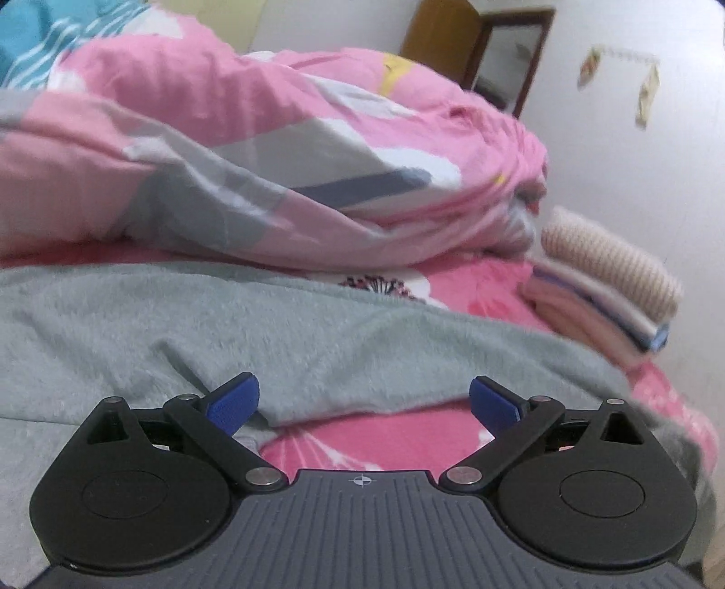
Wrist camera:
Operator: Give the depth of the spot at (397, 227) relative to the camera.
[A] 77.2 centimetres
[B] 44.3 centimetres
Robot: [B] 44.3 centimetres
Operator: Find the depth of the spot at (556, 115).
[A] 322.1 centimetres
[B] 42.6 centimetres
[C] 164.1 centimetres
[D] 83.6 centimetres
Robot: [C] 164.1 centimetres
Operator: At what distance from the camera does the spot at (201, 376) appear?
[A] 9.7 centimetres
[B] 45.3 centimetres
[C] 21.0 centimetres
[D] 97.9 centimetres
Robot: [C] 21.0 centimetres
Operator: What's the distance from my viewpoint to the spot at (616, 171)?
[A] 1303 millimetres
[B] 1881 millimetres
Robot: [A] 1303 millimetres
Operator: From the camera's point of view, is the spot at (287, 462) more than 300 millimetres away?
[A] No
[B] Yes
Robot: [A] No
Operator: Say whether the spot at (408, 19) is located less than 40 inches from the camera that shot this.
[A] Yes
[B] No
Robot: [B] No
